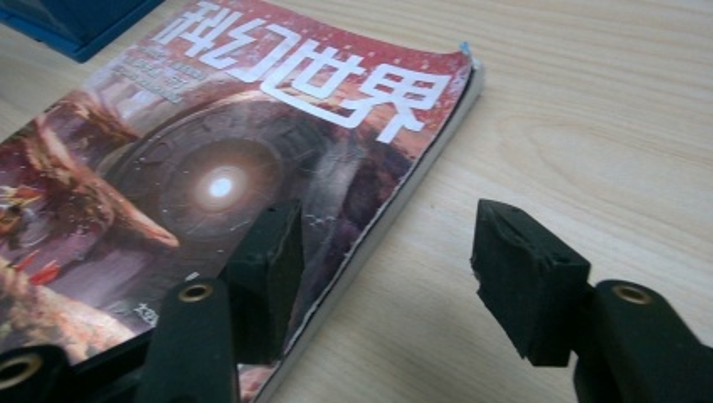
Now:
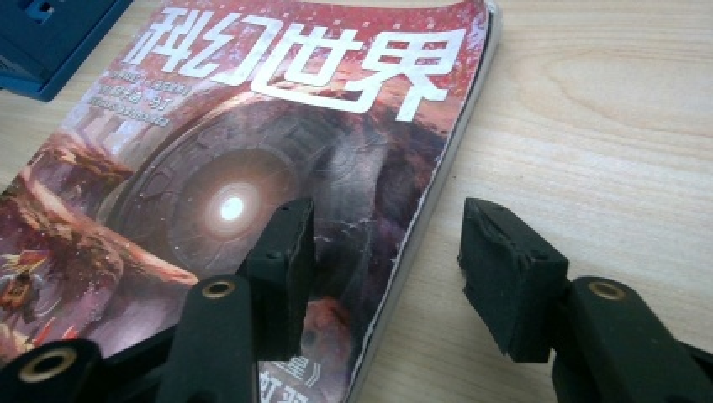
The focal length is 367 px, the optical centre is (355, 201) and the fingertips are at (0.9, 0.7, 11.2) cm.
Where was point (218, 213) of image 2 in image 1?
[208, 188]
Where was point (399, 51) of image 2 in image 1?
[393, 83]
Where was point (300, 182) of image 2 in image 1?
[284, 176]
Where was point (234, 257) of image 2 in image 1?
[213, 229]
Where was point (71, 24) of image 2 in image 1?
out of view
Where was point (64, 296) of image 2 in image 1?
[52, 233]
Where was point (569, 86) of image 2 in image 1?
[545, 149]
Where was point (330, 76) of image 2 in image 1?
[330, 92]
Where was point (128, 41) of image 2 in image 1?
[161, 22]
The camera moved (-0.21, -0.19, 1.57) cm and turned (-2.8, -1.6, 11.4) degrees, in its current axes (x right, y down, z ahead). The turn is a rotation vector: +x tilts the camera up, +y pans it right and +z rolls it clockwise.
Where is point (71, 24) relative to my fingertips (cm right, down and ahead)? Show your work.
Match in image 1: out of view, so can't triangulate
Depth ≈ 19.9 cm
Right of the camera ≈ -15.6 cm
Down from the camera ≈ -9.7 cm
From the fingertips = (right, down, depth) - fingertips = (-15.6, -9.7, 19.9) - (0.9, 0.7, 11.2) = (-16.5, -10.4, 8.7) cm
Between the fingers? no
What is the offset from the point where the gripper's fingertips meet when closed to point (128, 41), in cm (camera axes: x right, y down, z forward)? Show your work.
Match in image 1: (161, 22)
Lens distortion: small
With the camera's turn undone = (161, 22) rotated by (2.8, 1.6, -11.4) degrees = (136, 44)
Disparity in x = 136 - 128 = 8 px, too small to triangulate
Depth ≈ 20.7 cm
Right of the camera ≈ -13.0 cm
Down from the camera ≈ -9.1 cm
From the fingertips = (right, down, depth) - fingertips = (-13.0, -9.1, 20.7) - (0.9, 0.7, 11.2) = (-13.9, -9.8, 9.5) cm
Between the fingers? no
